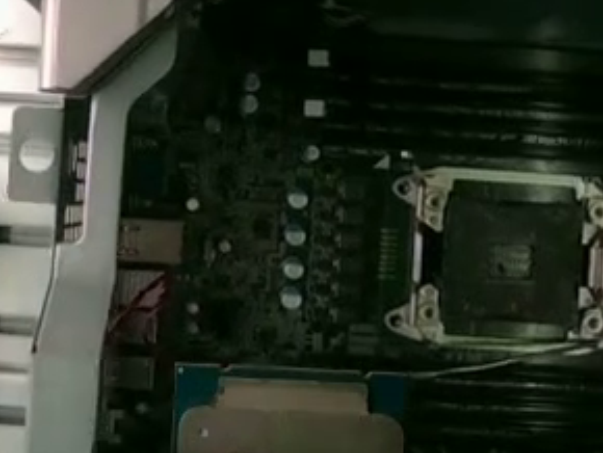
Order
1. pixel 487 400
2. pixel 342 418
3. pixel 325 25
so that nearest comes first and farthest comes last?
pixel 342 418
pixel 325 25
pixel 487 400

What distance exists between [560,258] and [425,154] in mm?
71

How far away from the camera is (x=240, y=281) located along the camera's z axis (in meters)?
0.346

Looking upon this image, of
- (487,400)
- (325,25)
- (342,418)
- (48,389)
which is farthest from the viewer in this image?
(487,400)

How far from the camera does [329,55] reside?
0.341 meters

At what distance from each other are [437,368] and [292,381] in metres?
0.202

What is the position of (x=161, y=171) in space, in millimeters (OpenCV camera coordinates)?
(-59, -23, 341)

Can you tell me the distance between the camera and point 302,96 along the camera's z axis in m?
0.339

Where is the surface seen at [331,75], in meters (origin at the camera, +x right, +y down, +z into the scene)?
(0.012, -0.063, 0.341)

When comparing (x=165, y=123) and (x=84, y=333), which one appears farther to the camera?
(x=165, y=123)

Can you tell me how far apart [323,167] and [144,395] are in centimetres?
11.8

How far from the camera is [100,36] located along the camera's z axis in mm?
194

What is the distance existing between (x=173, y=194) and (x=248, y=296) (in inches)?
2.07

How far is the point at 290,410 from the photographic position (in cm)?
15.8

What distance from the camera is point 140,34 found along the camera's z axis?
0.199m

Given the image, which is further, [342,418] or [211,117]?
[211,117]

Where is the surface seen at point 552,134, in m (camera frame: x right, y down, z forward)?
(0.105, -0.039, 0.355)

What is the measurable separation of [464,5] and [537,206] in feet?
0.349

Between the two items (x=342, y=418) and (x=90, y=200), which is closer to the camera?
(x=342, y=418)

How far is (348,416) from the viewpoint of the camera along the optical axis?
158 mm

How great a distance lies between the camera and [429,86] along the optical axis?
34.9cm

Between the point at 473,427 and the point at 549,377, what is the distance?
0.039m

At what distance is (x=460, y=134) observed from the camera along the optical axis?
0.351 m
